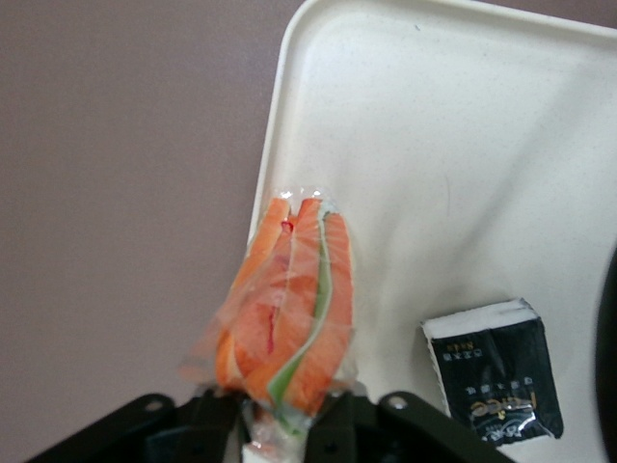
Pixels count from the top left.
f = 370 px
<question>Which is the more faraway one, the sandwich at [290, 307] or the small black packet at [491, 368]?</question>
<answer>small black packet</answer>
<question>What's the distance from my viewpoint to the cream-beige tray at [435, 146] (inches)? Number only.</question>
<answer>7.2</answer>
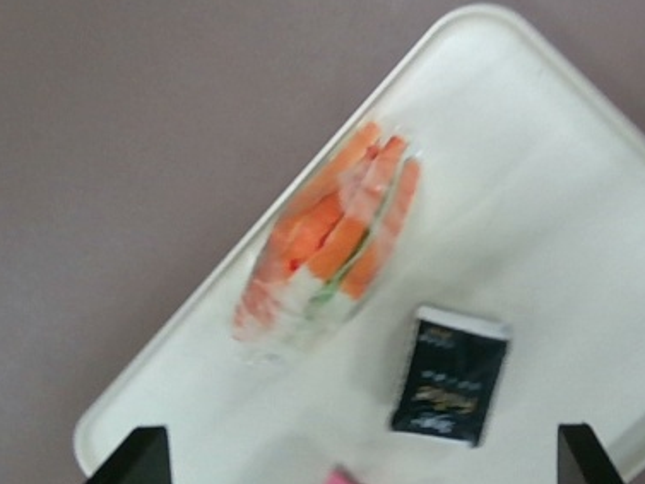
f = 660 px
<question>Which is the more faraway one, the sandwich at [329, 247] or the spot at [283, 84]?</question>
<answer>spot at [283, 84]</answer>
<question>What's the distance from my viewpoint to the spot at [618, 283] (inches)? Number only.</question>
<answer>14.1</answer>
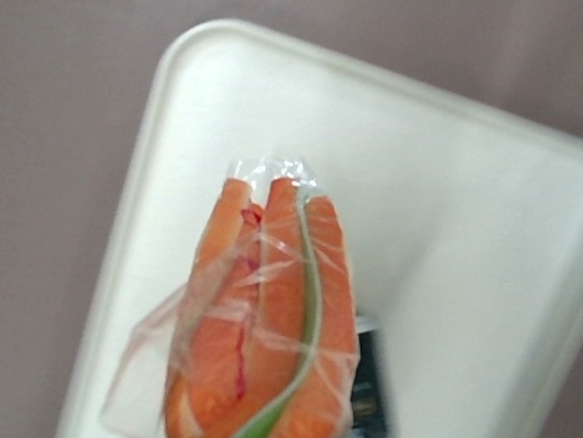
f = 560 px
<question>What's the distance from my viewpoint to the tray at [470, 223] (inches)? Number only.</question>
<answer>12.1</answer>
